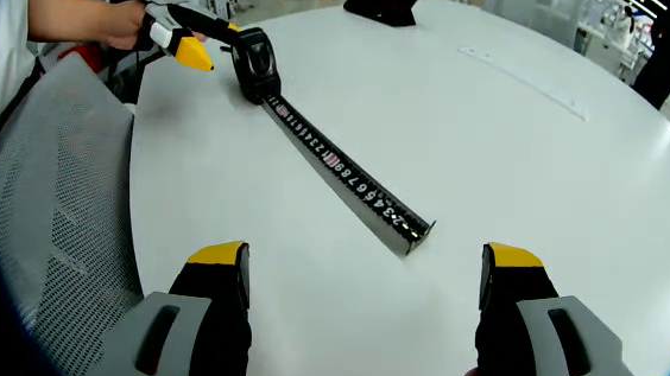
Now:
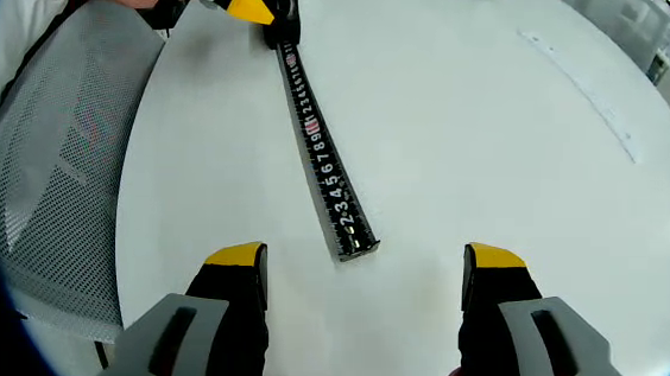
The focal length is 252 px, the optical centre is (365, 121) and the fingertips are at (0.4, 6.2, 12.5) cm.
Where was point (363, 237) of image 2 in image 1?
[418, 227]
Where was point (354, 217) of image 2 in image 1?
[403, 215]
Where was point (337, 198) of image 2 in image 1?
[382, 207]
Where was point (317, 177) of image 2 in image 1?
[358, 196]
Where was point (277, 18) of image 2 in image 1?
[259, 71]
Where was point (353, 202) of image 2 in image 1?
[397, 205]
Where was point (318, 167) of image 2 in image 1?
[354, 189]
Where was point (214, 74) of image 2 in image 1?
[205, 131]
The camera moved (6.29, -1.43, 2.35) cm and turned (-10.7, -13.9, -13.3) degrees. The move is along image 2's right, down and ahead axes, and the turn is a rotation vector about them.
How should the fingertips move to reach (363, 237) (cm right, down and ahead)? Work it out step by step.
Same point in image 1: (418, 227)
Lens distortion: small
With the camera's turn undone = (418, 227) rotated by (10.7, 13.9, 13.3) degrees = (459, 197)
Parallax in x = 459 − 363 = 96 px
Pixels from centre = 459 − 365 = 94 px
Depth = (focal length × move right − pixels from centre × move ahead) ÷ parallax = (252 × 6.29 − 94 × 2.35) ÷ 96 = (1585.08 − 220.9) ÷ 96 = 1364.18 ÷ 96 = 14.2 cm
Right of the camera ≈ -0.1 cm
Down from the camera ≈ 7.1 cm
Offset = (right, down, depth) − fingertips = (-0.1, 7.1, 14.2) − (0.4, 6.2, 12.5) = (-0.5, 0.9, 1.7) cm
Between the fingers? no
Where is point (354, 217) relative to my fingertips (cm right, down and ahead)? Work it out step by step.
Same point in image 1: (403, 215)
Lens distortion: small
With the camera's turn undone = (403, 215) rotated by (10.7, 13.9, 13.3) degrees = (447, 181)
Parallax in x = 447 − 354 = 93 px
Pixels from centre = 447 − 365 = 82 px
Depth = (focal length × move right − pixels from centre × move ahead) ÷ parallax = (252 × 6.29 − 82 × 2.35) ÷ 93 = (1585.08 − 192.7) ÷ 93 = 1392.38 ÷ 93 = 15.0 cm
Right of the camera ≈ -0.7 cm
Down from the camera ≈ 6.1 cm
Offset = (right, down, depth) − fingertips = (-0.7, 6.1, 15.0) − (0.4, 6.2, 12.5) = (-1.1, -0.1, 2.5) cm
Between the fingers? no
